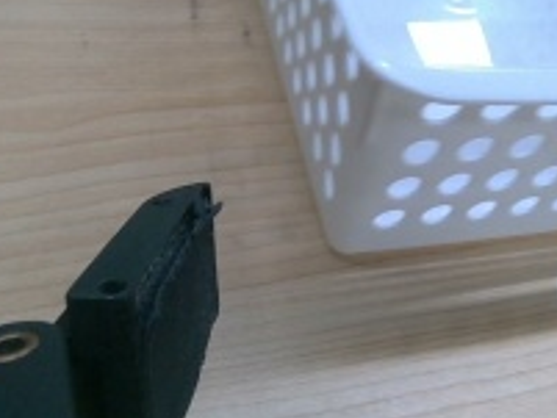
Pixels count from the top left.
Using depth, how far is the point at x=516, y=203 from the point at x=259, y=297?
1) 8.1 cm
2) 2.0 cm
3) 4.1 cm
1

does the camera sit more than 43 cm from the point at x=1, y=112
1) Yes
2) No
2

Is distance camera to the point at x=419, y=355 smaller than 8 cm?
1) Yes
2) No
2

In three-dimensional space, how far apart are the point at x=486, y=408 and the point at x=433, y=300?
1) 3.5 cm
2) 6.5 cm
1

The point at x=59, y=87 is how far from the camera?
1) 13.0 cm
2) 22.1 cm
2

